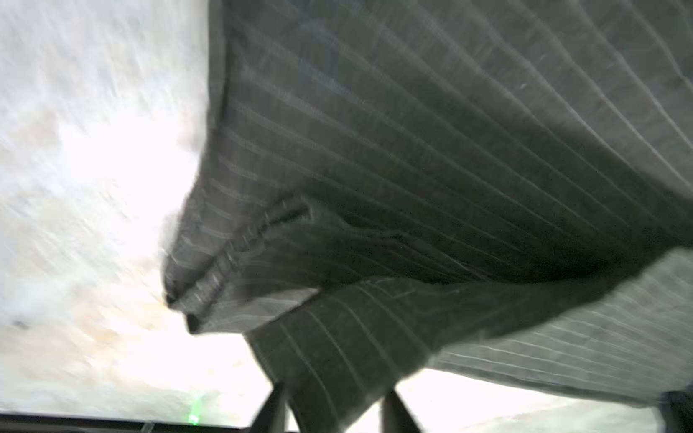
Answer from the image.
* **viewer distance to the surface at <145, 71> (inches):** 4
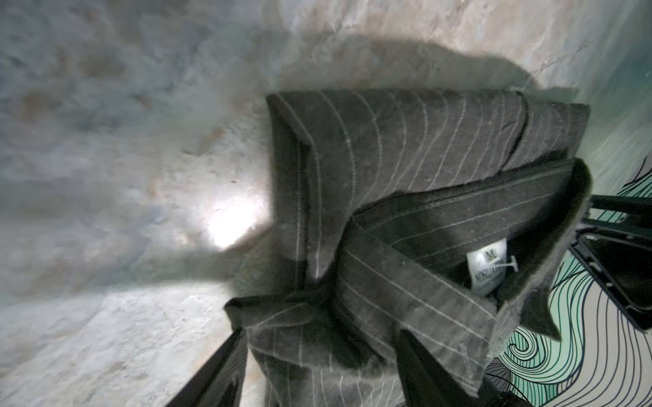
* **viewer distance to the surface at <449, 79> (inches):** 4
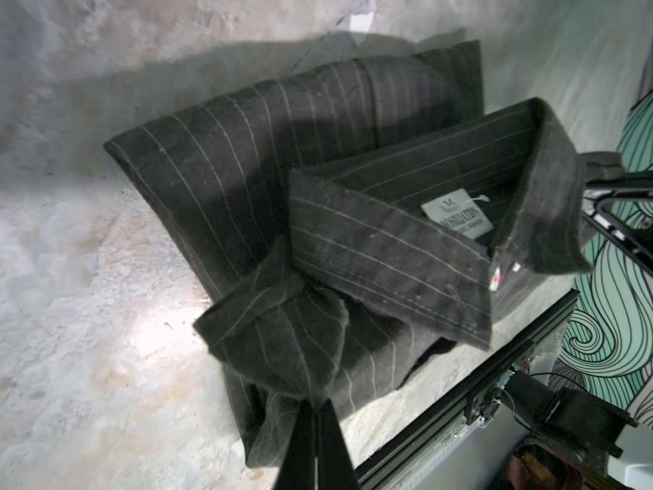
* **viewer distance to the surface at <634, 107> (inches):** 19
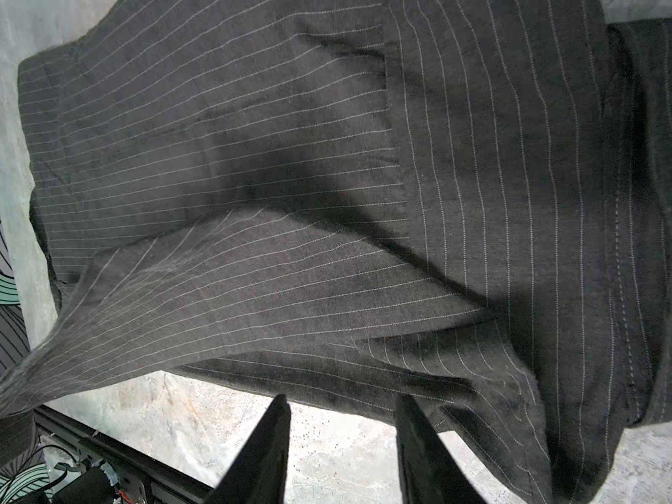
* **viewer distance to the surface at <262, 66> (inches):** 9
